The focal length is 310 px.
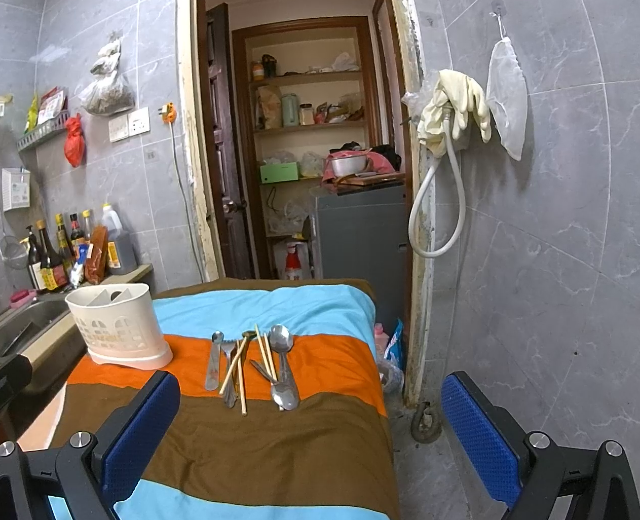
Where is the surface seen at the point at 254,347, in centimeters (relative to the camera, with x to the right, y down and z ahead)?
(-10.7, 14.3, 48.7)

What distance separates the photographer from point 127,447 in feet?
0.201

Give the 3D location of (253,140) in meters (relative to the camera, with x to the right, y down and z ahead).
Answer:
(-0.454, -0.842, 2.031)

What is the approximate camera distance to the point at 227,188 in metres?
1.619

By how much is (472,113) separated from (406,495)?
1183 millimetres

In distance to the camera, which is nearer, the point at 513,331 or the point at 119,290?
the point at 119,290

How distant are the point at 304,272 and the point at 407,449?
1265 mm

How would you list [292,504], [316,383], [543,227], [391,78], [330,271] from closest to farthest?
[292,504] < [316,383] < [543,227] < [330,271] < [391,78]

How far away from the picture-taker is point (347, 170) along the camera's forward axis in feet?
5.100

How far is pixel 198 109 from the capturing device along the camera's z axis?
88.2 centimetres

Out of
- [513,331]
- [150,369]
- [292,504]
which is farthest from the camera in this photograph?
[513,331]

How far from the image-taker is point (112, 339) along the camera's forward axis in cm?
40.7

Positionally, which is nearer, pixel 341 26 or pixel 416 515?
pixel 416 515

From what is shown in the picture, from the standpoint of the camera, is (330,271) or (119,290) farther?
(330,271)

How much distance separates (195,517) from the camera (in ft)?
0.640

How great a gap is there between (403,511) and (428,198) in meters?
1.031

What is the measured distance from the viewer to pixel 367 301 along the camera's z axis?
613 millimetres

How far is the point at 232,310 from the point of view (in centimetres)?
58.9

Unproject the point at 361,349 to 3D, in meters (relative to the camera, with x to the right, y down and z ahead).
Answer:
(0.067, 0.144, 0.486)

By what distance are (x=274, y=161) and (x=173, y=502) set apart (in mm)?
2062

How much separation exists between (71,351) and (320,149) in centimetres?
198.7

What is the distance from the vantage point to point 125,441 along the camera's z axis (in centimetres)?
6.2

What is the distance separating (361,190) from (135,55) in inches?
41.87
